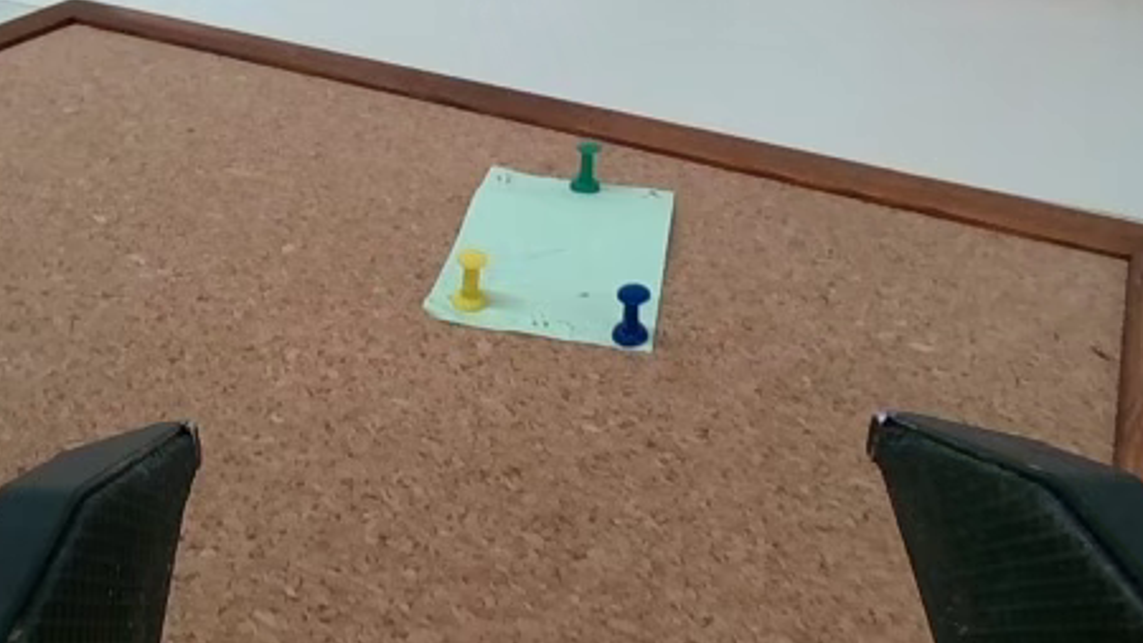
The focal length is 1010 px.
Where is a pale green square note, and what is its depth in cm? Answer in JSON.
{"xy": [557, 255], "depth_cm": 24.4}
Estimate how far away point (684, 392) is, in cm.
20.1
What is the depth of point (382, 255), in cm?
24.5
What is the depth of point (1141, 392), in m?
0.202
